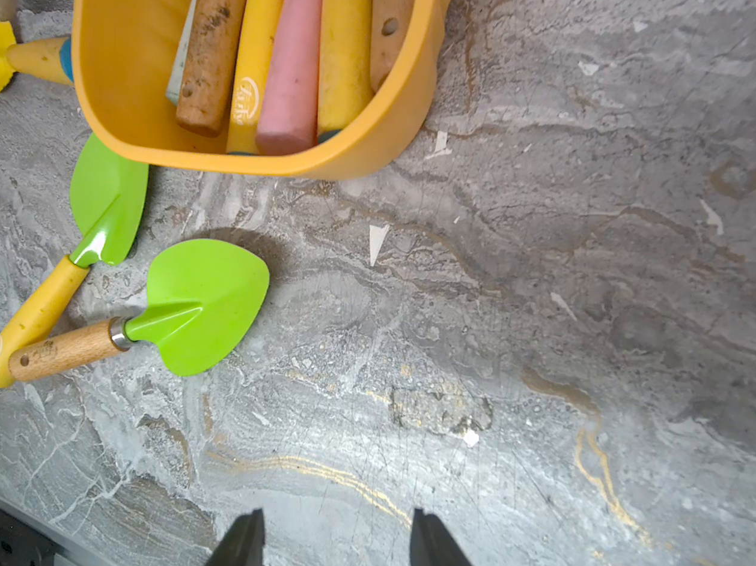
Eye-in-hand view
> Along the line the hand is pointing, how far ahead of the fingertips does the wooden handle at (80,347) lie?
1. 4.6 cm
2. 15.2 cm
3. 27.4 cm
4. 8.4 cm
2. 15.2 cm
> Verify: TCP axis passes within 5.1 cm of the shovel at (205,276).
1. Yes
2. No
2. No
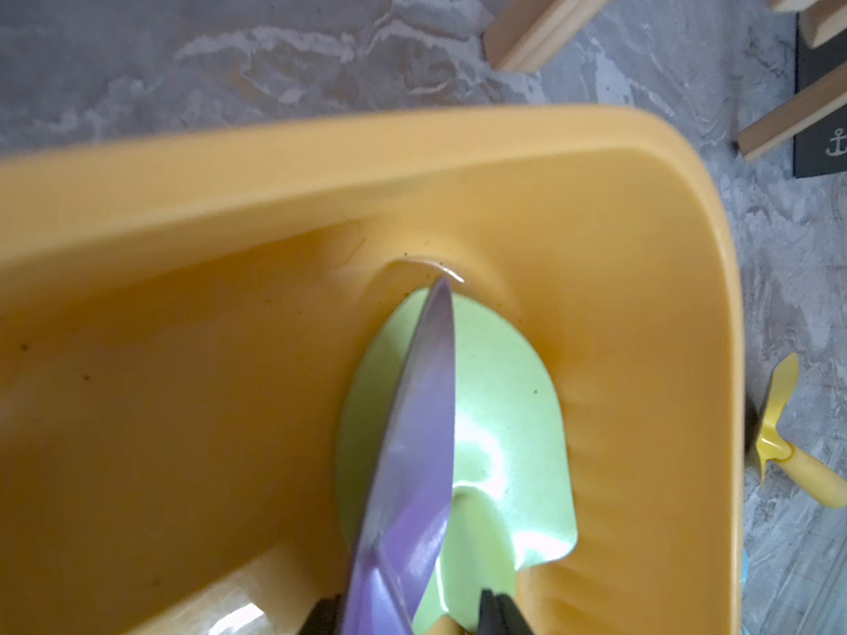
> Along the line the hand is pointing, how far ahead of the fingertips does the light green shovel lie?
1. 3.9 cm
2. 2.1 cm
1. 3.9 cm
